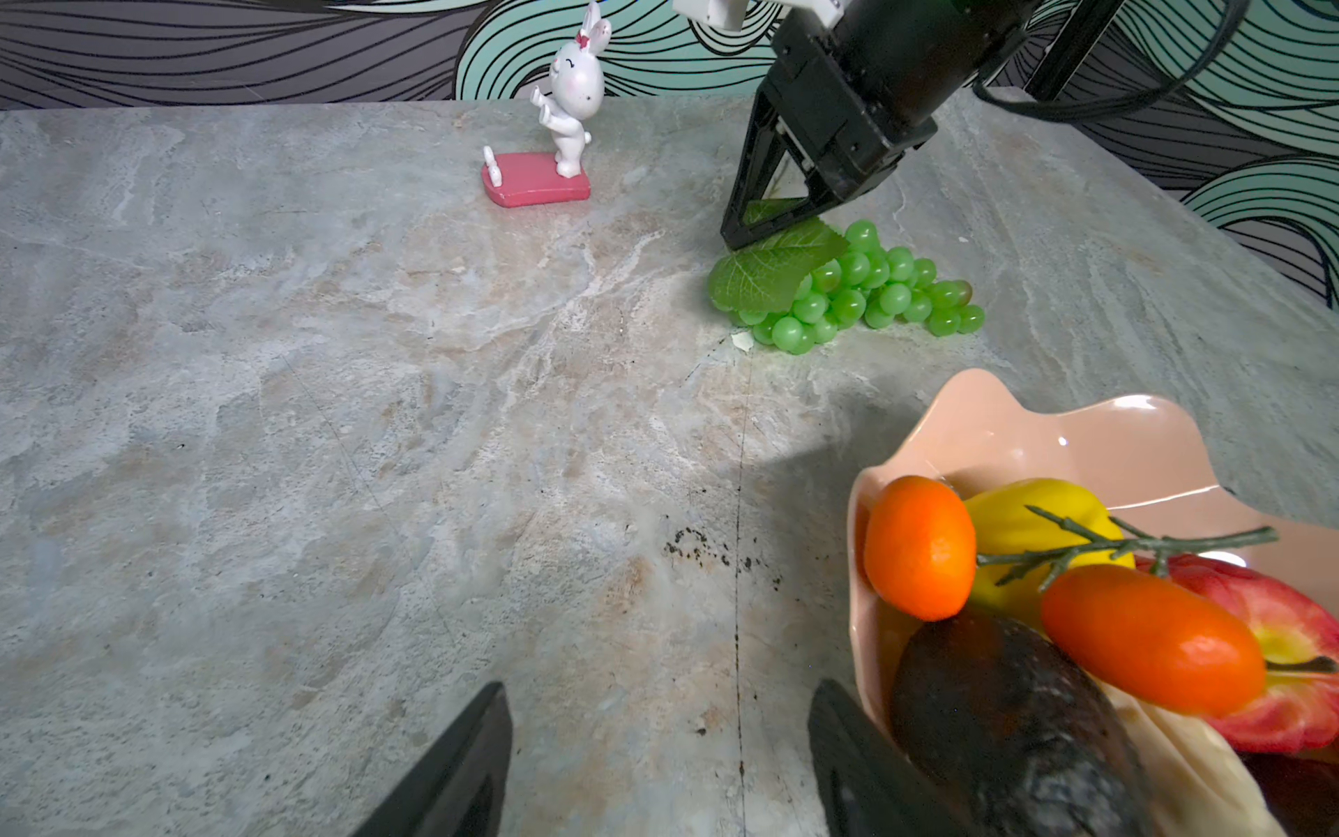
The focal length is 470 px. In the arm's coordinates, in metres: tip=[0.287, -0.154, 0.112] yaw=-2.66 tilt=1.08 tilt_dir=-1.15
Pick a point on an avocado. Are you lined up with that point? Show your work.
Avocado: pixel (1006, 725)
Going straight down, the gripper lands at: (622, 743)
Error right in the image ≈ 0.089 m
Error up in the image ≈ -0.002 m
Image right, in the arm's axes = (cos(yaw), sin(yaw)) = (cos(-2.66), sin(-2.66)) = (-0.886, -0.463)
Image up, in the arm's axes = (-sin(yaw), cos(yaw)) = (0.463, -0.886)
Move = error right * image right + error up * image up = 0.089 * (-0.886, -0.463) + (-0.002) * (0.463, -0.886) = (-0.080, -0.039) m
Target = tip + move = (0.287, -0.154) + (-0.080, -0.039) = (0.207, -0.193) m
Length of the move = sqrt((-0.080)^2 + (-0.039)^2) = 0.089 m
Lined up (within 0.02 m)? 0.089 >= 0.02, so no
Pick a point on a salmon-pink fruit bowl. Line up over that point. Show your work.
Salmon-pink fruit bowl: pixel (1127, 446)
Going straight down, the gripper lands at: (622, 743)
Error right in the image ≈ 0.235 m
Error up in the image ≈ 0.109 m
Image right, in the arm's axes = (cos(yaw), sin(yaw)) = (cos(-2.66), sin(-2.66)) = (-0.886, -0.463)
Image up, in the arm's axes = (-sin(yaw), cos(yaw)) = (0.463, -0.886)
Move = error right * image right + error up * image up = 0.235 * (-0.886, -0.463) + 0.109 * (0.463, -0.886) = (-0.158, -0.205) m
Target = tip + move = (0.287, -0.154) + (-0.158, -0.205) = (0.129, -0.359) m
Length of the move = sqrt((-0.158)^2 + (-0.205)^2) = 0.259 m
Lined up to begin with (within 0.02 m)? 0.259 >= 0.02, so no
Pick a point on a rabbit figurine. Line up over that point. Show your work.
Rabbit figurine: pixel (574, 71)
Going straight down, the gripper lands at: (622, 743)
Error right in the image ≈ -0.048 m
Error up in the image ≈ 0.339 m
Image right, in the arm's axes = (cos(yaw), sin(yaw)) = (cos(-2.66), sin(-2.66)) = (-0.886, -0.463)
Image up, in the arm's axes = (-sin(yaw), cos(yaw)) = (0.463, -0.886)
Move = error right * image right + error up * image up = -0.048 * (-0.886, -0.463) + 0.339 * (0.463, -0.886) = (0.199, -0.278) m
Target = tip + move = (0.287, -0.154) + (0.199, -0.278) = (0.486, -0.432) m
Length of the move = sqrt(0.199^2 + (-0.278)^2) = 0.342 m
Lined up to begin with (within 0.02 m)? 0.342 >= 0.02, so no
